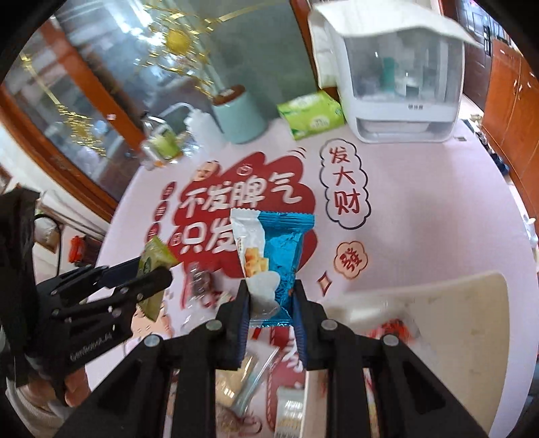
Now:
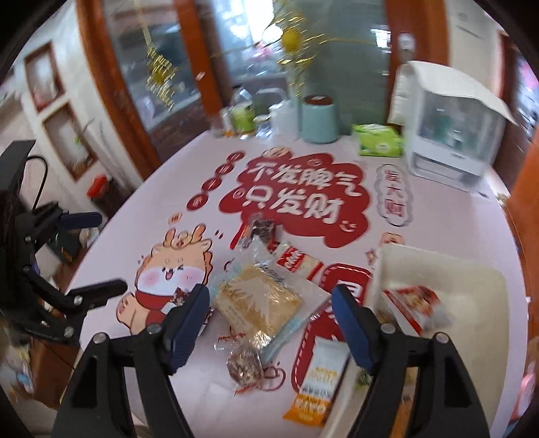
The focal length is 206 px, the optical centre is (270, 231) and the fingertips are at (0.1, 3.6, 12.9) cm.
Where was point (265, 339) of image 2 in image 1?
[232, 395]
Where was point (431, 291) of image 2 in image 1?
[402, 323]
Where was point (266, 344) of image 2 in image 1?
[235, 399]
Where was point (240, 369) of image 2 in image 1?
[219, 425]
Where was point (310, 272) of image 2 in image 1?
[254, 330]
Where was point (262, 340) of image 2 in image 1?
[230, 396]
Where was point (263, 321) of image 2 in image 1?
[223, 382]
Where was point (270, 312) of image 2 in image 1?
[227, 375]
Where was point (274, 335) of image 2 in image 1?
[239, 392]
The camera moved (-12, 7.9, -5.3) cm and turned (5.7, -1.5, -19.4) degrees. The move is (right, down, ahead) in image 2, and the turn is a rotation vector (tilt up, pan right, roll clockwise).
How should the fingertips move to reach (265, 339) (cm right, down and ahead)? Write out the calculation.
Same point in image 1: (232, 395)
Lens distortion: too large to triangulate
Estimated depth ≈ 25.1 cm
Right of the camera ≈ -0.6 cm
Down from the camera ≈ 14.5 cm
From the fingertips = (right, down, depth) - fingertips = (-0.6, 14.5, 25.1) - (0.1, 3.6, 12.9) = (-0.7, 10.9, 12.2) cm
Between the fingers? no
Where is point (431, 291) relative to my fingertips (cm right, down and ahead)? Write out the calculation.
Same point in image 1: (402, 323)
Lens distortion: too large to triangulate
Estimated depth ≈ 20.6 cm
Right of the camera ≈ 21.7 cm
Down from the camera ≈ 8.1 cm
From the fingertips = (right, down, depth) - fingertips = (21.7, 8.1, 20.6) - (0.1, 3.6, 12.9) = (21.6, 4.5, 7.7) cm
Between the fingers? no
